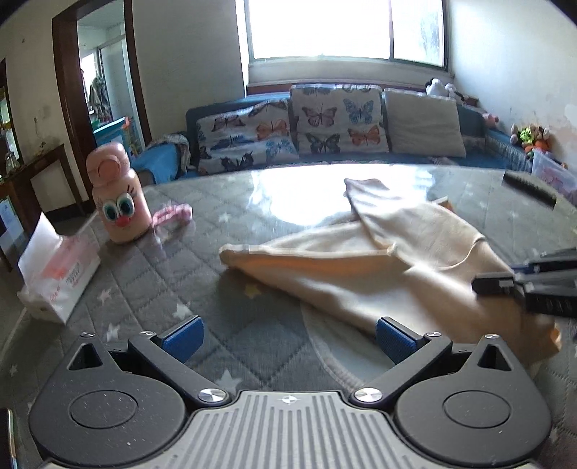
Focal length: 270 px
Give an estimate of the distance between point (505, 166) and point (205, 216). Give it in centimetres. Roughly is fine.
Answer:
199
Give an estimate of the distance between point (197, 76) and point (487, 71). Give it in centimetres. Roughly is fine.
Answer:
241
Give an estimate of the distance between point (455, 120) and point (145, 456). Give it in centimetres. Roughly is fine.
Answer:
216
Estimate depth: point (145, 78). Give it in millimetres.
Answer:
1456
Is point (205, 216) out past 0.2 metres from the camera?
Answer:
Yes.
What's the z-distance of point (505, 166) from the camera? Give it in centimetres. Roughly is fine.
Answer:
137
